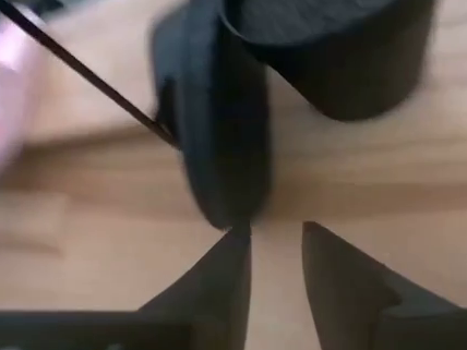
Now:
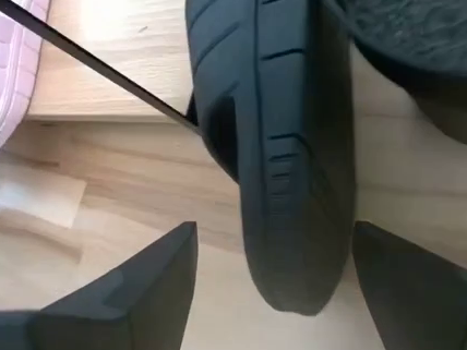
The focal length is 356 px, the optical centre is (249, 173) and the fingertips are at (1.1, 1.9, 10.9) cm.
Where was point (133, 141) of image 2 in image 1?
[108, 157]
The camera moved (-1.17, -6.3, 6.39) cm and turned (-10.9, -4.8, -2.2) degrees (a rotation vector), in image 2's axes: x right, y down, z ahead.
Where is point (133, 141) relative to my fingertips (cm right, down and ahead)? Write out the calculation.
Same point in image 1: (108, 157)
Lens distortion: small
Corrected for the turn = (108, 157) rotated by (10.9, 4.8, 2.2) degrees = (140, 84)
Shift in y = 84 - 141 = -57 px
Pixels from centre = 84 - 173 = -89 px
Depth = (focal length × move down - pixels from centre × move ahead) / shift = (356 × (-6.3) - (-89) × 6.39) / (-57) = (-2242.8 - (-568.71)) / (-57) = -1674.09 / (-57) = 29.4 cm
Right of the camera = (x - centre x) × depth / focal length = (133 - 249) × 29.4 / 356 = -9.6 cm
Down from the camera = (y - centre y) × depth / focal length = (141 - 173) × 29.4 / 356 = -2.6 cm
From the fingertips = (right, down, depth) - fingertips = (-9.6, -2.6, 29.4) - (1.1, 1.9, 10.9) = (-10.7, -4.5, 18.5) cm
Between the fingers? no
